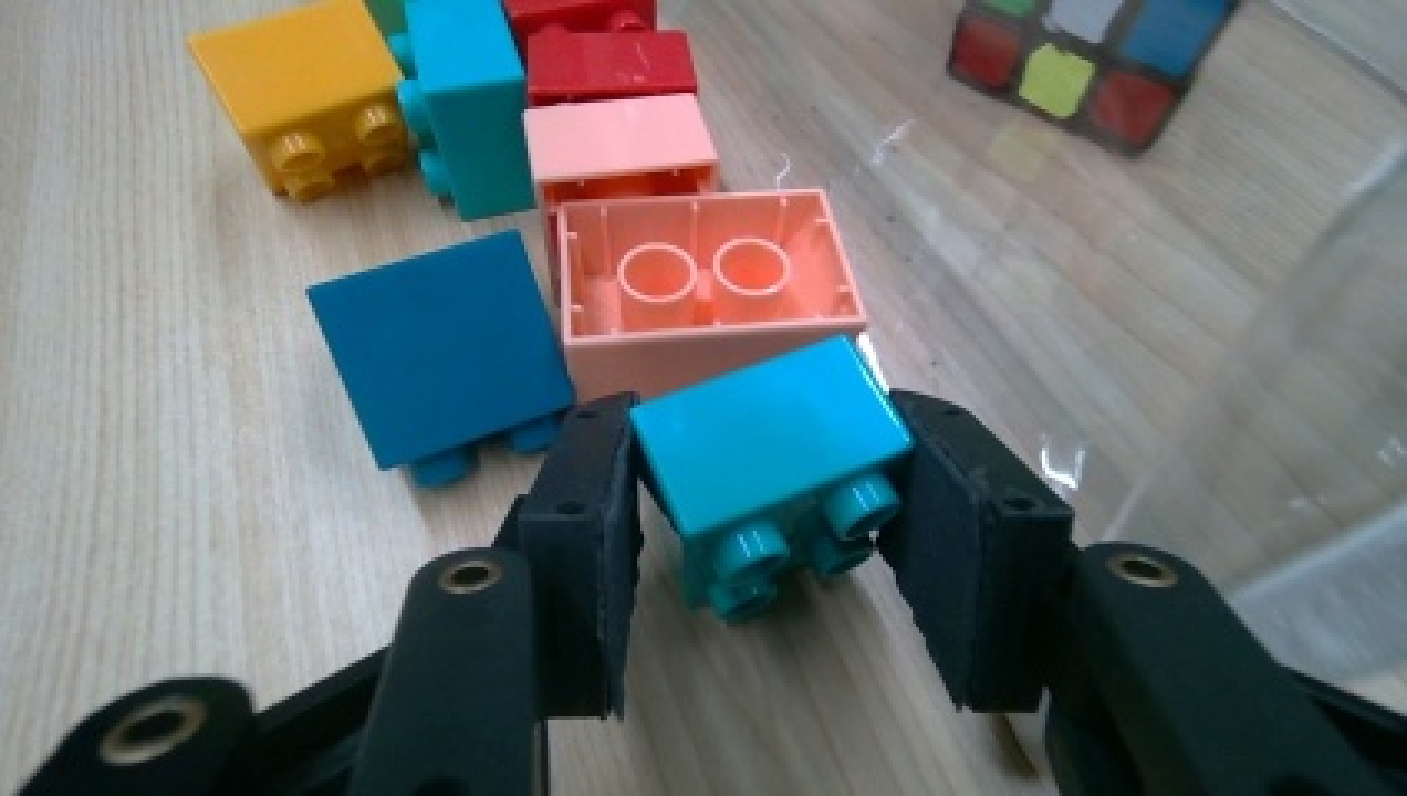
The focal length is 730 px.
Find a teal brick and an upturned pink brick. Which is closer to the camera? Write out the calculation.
Teal brick: pixel (768, 439), depth ≈ 8.1 cm
Upturned pink brick: pixel (708, 293), depth ≈ 12.2 cm
Compare the depths: 8.1 < 12.2
Answer: teal brick
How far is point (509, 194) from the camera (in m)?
0.154
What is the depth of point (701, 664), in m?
0.108
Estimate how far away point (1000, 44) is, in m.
0.180
